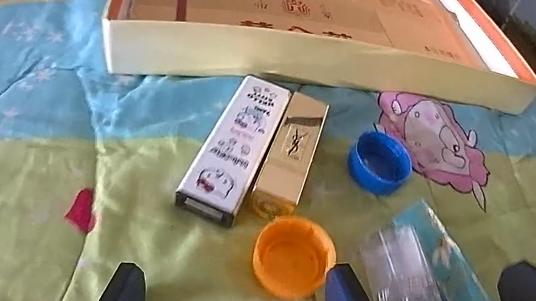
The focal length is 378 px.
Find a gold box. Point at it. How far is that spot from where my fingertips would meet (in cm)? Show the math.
Where the fingertips would meet: at (237, 271), depth ≈ 13.1 cm
Gold box: at (291, 151), depth ≈ 15.6 cm
Ahead = object depth - fingertip depth = 15.6 - 13.1 = 2.5 cm
Right of the fingertips ≈ 2.3 cm
Down from the fingertips ≈ -4.3 cm
Straight-line distance = sqrt(ahead^2 + right^2 + down^2) = sqrt(2.5^2 + 2.3^2 + (-4.3)^2) = 5.5 cm
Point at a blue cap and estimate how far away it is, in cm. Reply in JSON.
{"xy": [379, 162], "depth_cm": 17.5}
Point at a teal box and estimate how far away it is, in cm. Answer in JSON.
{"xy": [453, 273], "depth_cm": 13.7}
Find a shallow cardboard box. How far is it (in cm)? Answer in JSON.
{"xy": [309, 63], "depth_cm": 19.1}
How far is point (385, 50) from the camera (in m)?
0.184
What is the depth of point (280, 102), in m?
0.177
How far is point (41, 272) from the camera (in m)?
0.123
